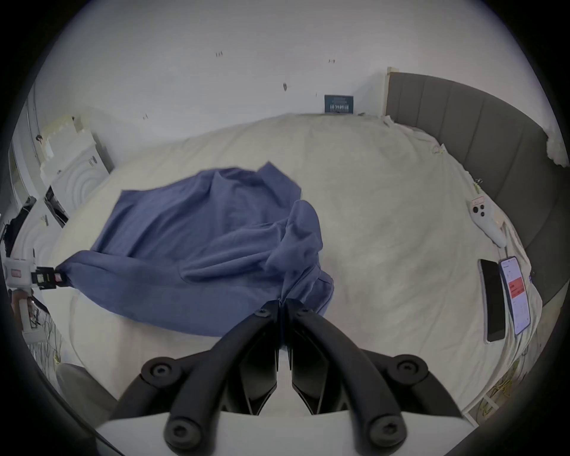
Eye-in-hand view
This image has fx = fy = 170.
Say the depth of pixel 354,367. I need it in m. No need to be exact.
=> Around 0.04 m.
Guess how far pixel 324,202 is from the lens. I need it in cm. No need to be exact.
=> Around 28 cm.
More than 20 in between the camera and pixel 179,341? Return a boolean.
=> False
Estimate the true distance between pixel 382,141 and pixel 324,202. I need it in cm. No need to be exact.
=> Around 37 cm.
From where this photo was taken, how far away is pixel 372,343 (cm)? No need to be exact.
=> Around 14 cm.
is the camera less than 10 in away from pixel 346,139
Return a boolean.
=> False
